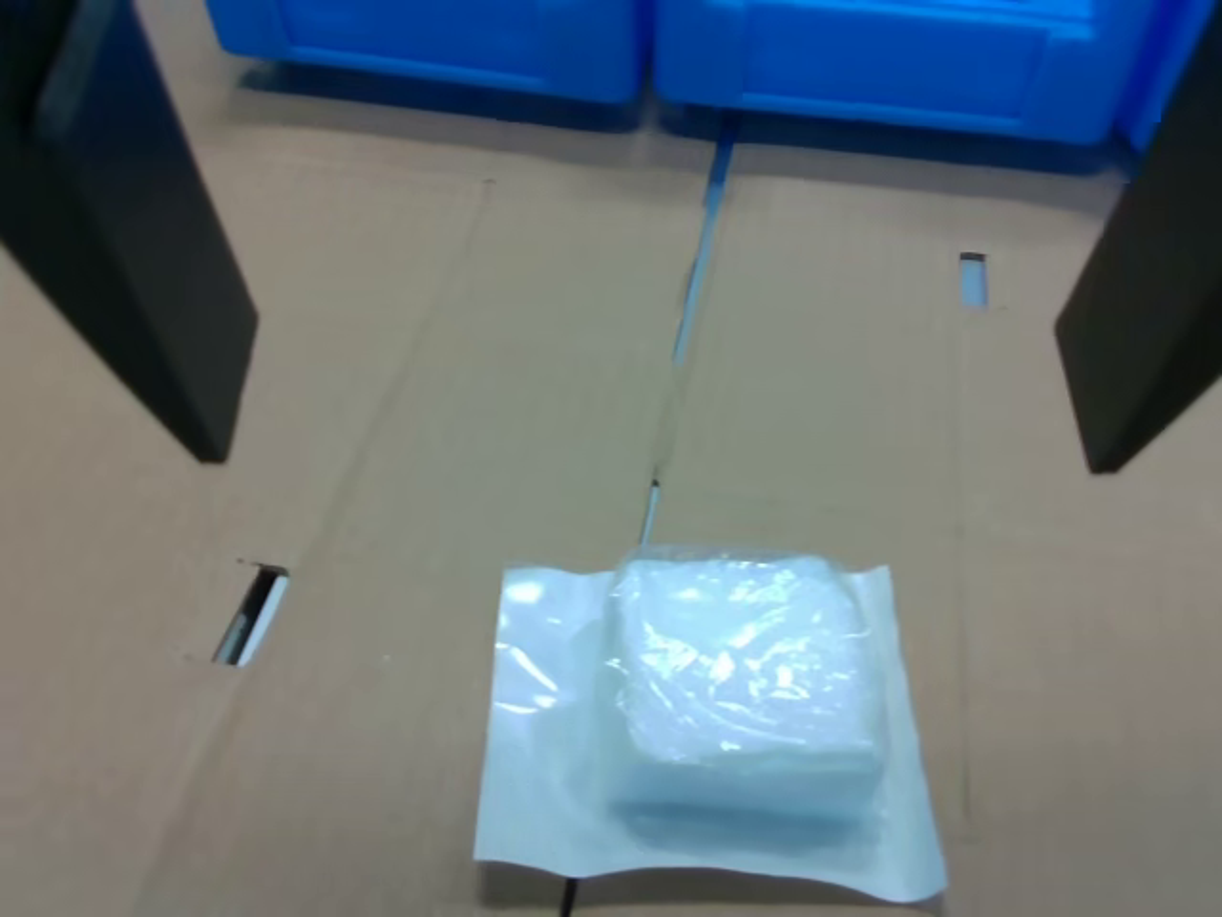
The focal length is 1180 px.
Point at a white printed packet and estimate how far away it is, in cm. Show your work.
Location: (600, 740)
Opposite edges: (491, 702), (916, 734)
Span in pixels = sqrt((916 - 491)^2 + (734 - 702)^2) = 426 px
True span: about 8.5 cm
Distance from the camera = focal length * true span / span in pixels = 1180 * 8.5 / 426 = 23.5 cm
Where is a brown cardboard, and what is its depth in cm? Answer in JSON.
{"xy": [468, 405], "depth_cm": 31.3}
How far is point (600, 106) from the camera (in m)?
0.428
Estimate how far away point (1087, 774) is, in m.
0.236
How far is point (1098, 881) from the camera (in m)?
0.220
